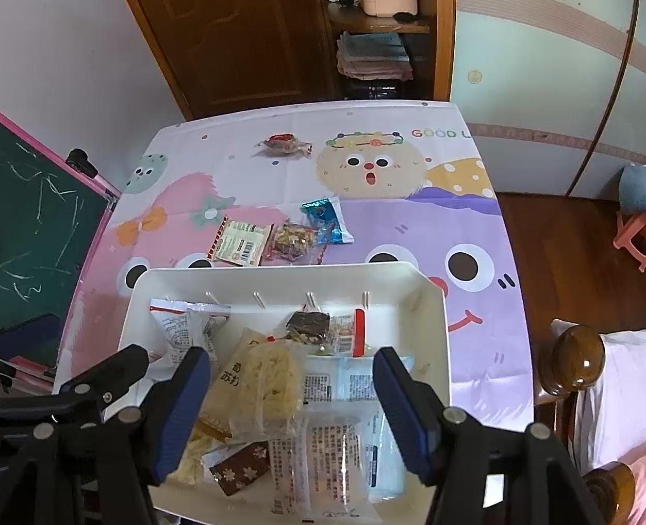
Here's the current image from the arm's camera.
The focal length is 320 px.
Could you check which is nearer to the camera, the surface at (403, 44) or the surface at (158, 297)?
(A) the surface at (158, 297) (B) the surface at (403, 44)
(A) the surface at (158, 297)
Where along the depth axis is the surface at (126, 368), counting from the camera?
(A) 45.8 centimeters (B) 23.1 centimeters (C) 11.7 centimeters (D) 90.8 centimeters
(C) 11.7 centimeters
Looking at this photo, what's the depth of the surface at (102, 169)?
(A) 21.8 centimeters (B) 101.2 centimeters (C) 10.1 centimeters (D) 46.9 centimeters
(B) 101.2 centimeters
Hey, which is nearer the camera, the surface at (454, 87) or the surface at (254, 177)?
(A) the surface at (254, 177) (B) the surface at (454, 87)
(A) the surface at (254, 177)
